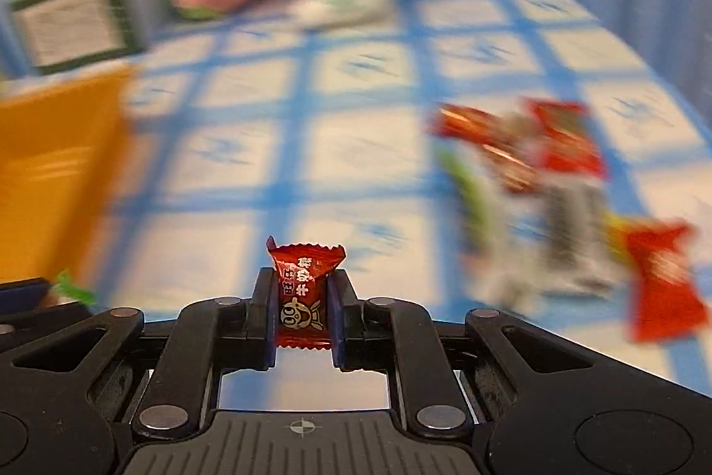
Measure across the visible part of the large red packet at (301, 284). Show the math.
Real size: about 3.1 cm
Edge pixels: (295, 346), (306, 243)
Size in the image = sqrt((306 - 295)^2 + (346 - 243)^2) = 104 px
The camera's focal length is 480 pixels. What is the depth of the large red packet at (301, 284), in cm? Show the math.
Distance = focal length * real size / size in the image = 480 * 3.1 / 104 = 14.3 cm
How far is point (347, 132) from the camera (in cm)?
38.0
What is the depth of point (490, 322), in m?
0.084
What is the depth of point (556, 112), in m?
0.303
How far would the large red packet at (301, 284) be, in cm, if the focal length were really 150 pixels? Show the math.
Distance = focal length * real size / size in the image = 150 * 3.1 / 104 = 4.5 cm
